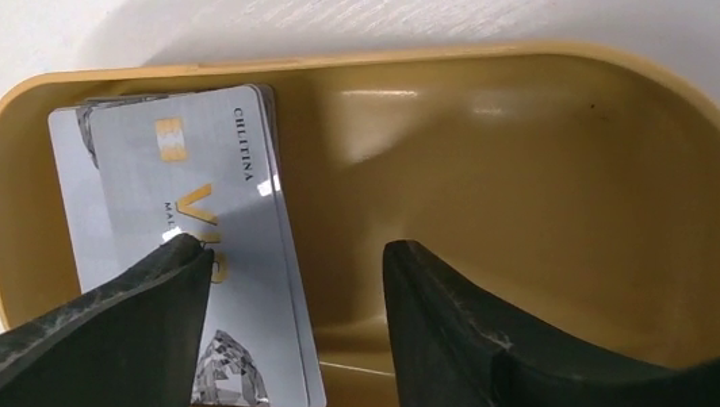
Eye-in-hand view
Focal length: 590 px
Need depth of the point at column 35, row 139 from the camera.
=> Approximately 15.9 cm.
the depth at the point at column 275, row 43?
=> Approximately 16.3 cm.
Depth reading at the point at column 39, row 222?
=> Approximately 16.8 cm.
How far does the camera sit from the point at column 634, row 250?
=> Approximately 14.5 cm.
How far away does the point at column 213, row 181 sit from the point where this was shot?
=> Approximately 14.5 cm.
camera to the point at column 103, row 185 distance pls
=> Approximately 15.5 cm.
